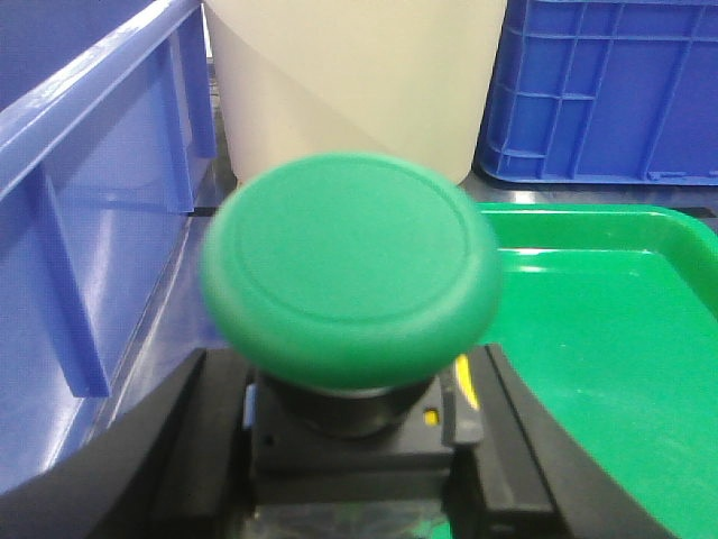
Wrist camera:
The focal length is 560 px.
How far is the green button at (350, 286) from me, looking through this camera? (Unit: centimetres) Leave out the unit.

7.0

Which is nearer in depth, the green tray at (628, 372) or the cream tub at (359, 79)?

green tray

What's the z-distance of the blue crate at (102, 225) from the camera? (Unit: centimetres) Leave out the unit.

30.3

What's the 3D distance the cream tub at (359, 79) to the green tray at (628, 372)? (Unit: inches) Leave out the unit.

10.9

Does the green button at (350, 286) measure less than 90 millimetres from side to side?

yes

